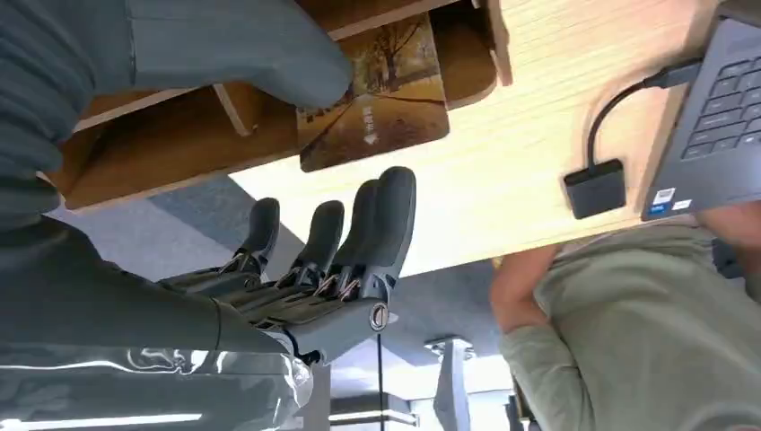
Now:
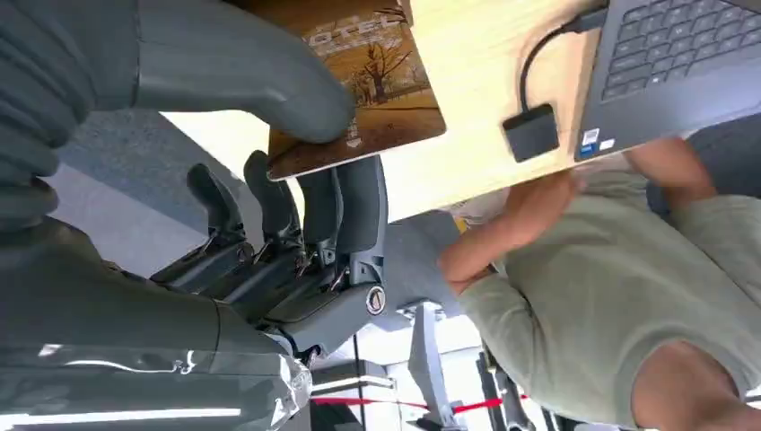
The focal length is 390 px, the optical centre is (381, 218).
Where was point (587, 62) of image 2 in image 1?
[669, 118]
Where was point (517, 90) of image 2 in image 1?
[584, 144]
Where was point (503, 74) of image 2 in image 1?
[570, 127]
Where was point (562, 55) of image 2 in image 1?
[640, 110]
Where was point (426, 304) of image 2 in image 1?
[456, 342]
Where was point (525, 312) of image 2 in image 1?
[574, 370]
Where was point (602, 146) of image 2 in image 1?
[676, 206]
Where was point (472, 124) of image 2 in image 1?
[530, 177]
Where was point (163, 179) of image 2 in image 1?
[206, 200]
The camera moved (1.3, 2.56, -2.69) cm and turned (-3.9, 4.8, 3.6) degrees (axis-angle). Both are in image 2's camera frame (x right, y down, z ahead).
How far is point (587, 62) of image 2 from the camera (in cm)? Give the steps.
Same point in image 1: (669, 118)
Lens distortion: small
Corrected for the turn = (669, 118) rotated by (3.9, -4.8, -3.6) degrees = (619, 79)
Parallax in x = 619 - 587 = 32 px
Pixels from centre = 619 - 381 = 238 px
Depth = (focal length * move right - pixels from centre * move ahead) / parallax = (390 * 1.3 - 238 * (-2.69)) / 32 = (507 - (-640.22)) / 32 = 1147.22 / 32 = 35.9 cm
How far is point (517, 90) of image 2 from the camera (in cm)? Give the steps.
Same point in image 1: (584, 144)
Lens distortion: small
Corrected for the turn = (584, 144) rotated by (3.9, -4.8, -3.6) degrees = (541, 108)
Parallax in x = 541 - 517 = 24 px
Pixels from centre = 541 - 381 = 160 px
Depth = (focal length * move right - pixels from centre * move ahead) / parallax = (390 * 1.3 - 160 * (-2.69)) / 24 = (507 - (-430.4)) / 24 = 937.4 / 24 = 39.1 cm
